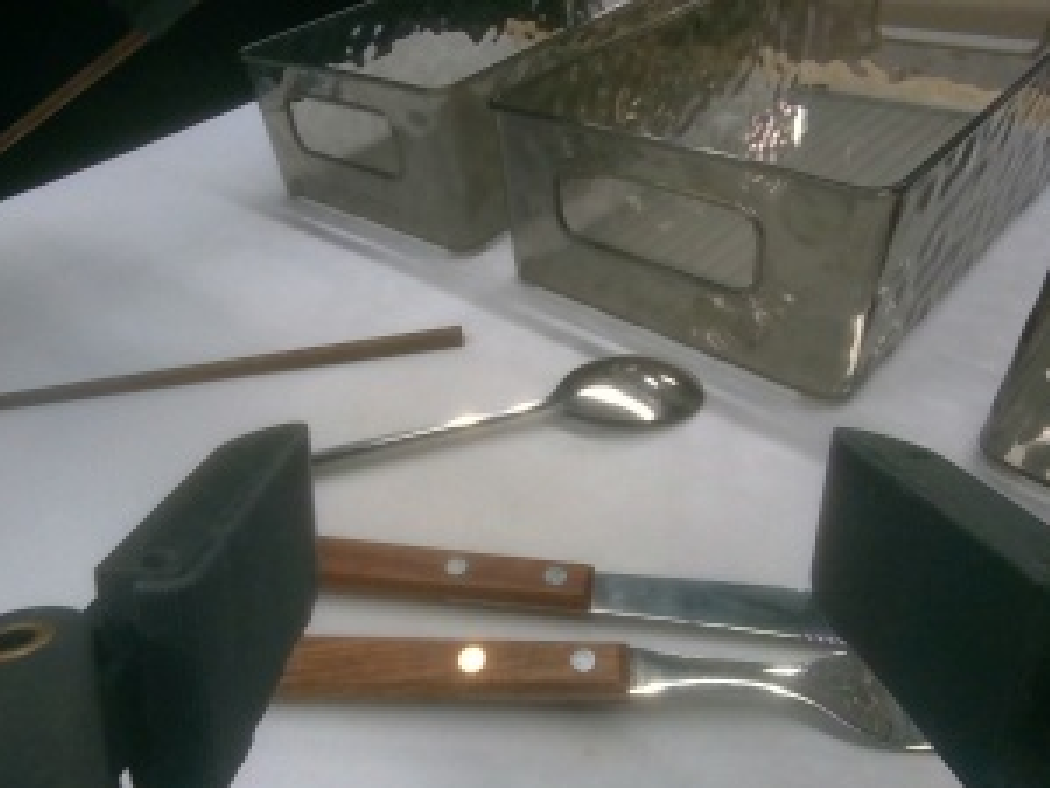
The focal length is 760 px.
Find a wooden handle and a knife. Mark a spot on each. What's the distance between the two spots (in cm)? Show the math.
Wooden handle: pixel (344, 670), depth ≈ 18.8 cm
Knife: pixel (456, 576), depth ≈ 20.7 cm
Gap in the image plane ≈ 3.3 cm
Depth gap = 20.7 - 18.8 = 1.9 cm
Distance = sqrt(gap in the image plane^2 + depth gap^2) = sqrt(3.3^2 + 1.9^2) = 3.8 cm
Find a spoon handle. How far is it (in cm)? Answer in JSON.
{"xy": [474, 422], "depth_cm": 26.5}
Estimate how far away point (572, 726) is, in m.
0.182
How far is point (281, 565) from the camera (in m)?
0.085
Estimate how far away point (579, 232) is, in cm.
29.3
